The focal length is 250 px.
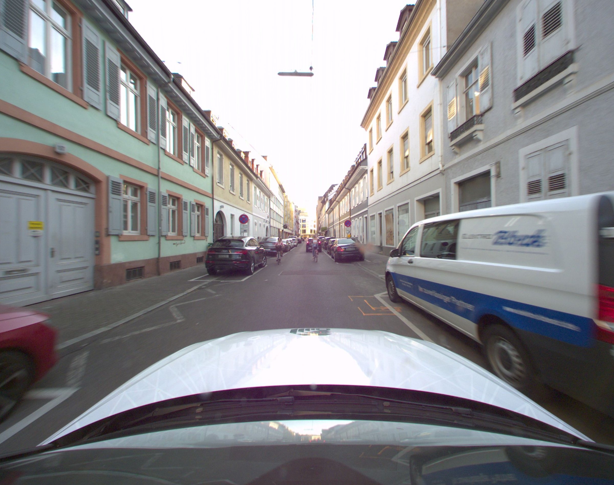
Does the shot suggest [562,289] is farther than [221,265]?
No

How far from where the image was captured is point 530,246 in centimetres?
215

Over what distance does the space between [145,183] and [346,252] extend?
34.1 ft

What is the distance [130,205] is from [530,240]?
10.5m

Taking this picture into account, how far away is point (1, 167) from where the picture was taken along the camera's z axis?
501cm

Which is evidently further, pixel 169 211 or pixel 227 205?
pixel 227 205

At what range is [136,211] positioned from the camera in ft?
29.9

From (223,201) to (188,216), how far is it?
5326 millimetres

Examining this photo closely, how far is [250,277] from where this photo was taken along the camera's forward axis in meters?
9.78

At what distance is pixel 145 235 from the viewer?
9.15 metres

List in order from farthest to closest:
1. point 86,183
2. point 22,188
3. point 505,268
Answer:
point 86,183
point 22,188
point 505,268

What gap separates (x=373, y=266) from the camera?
1307 centimetres

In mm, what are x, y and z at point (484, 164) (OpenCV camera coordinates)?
(5558, -2406, 7672)

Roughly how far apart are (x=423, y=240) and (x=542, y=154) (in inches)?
168

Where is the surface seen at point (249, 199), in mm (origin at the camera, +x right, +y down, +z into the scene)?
(-5969, -4411, 25436)

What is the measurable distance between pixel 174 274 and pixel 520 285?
1121 centimetres

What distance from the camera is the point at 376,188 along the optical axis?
19.9 m

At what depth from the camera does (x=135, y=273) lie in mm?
8680

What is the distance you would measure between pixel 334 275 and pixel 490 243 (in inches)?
301

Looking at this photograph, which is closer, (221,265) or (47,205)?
(47,205)

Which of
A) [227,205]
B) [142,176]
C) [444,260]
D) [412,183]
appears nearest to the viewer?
[444,260]

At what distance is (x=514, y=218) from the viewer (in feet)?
7.72

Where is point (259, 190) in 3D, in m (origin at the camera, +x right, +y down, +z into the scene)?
(-5.88, -6.30, 29.99)
